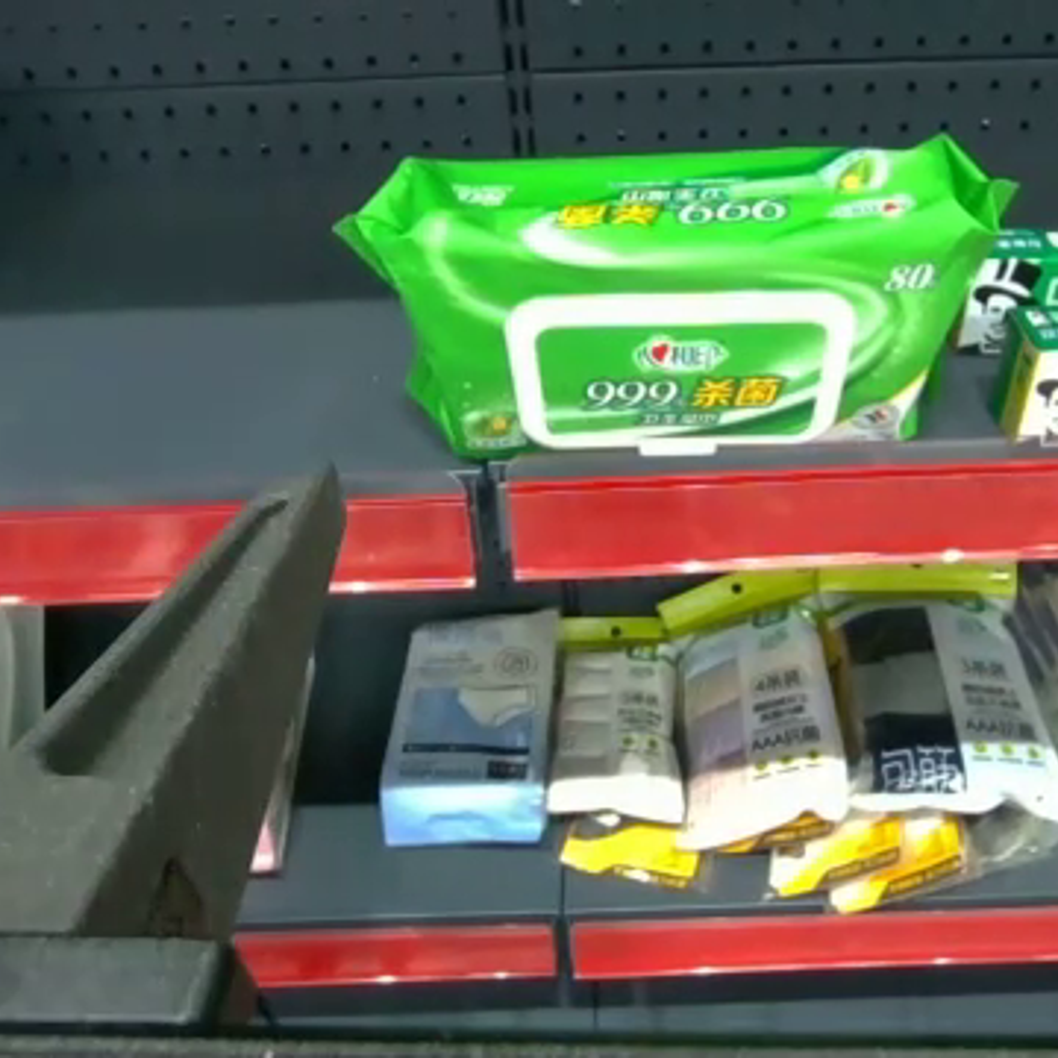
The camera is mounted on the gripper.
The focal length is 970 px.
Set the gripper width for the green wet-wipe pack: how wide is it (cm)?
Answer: 10.3
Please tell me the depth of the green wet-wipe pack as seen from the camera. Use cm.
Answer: 30.8
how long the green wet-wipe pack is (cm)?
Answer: 18.3
